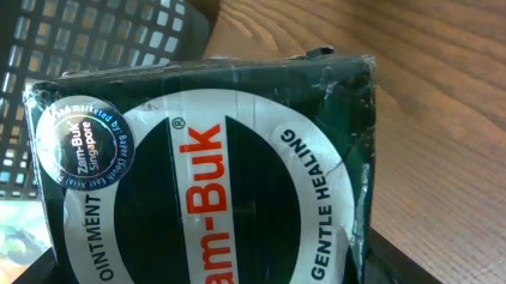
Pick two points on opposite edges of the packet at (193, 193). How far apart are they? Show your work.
Actual size ≈ 6.1 cm
Endpoints: (42, 195), (370, 191)
Size in pixels = √((370 − 42)² + (195 − 191)²) = 328 px
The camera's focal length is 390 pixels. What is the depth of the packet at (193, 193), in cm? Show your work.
Depth = focal length × actual size / size in pixels = 390 × 6.1 / 328 = 7.3 cm
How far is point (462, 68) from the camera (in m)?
0.215
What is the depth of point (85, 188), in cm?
7.1
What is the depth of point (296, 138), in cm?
7.0
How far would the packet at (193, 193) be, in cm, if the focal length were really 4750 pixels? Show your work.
Depth = focal length × actual size / size in pixels = 4750 × 6.1 / 328 = 88.3 cm
